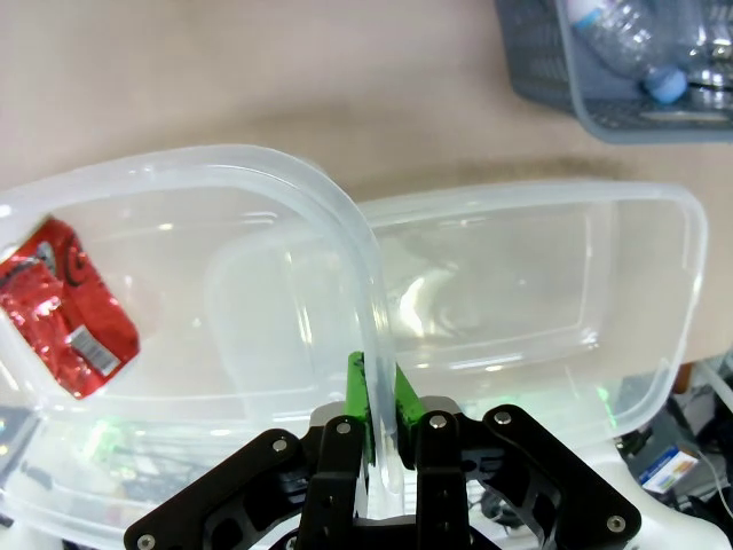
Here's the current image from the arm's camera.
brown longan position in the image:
brown longan not found
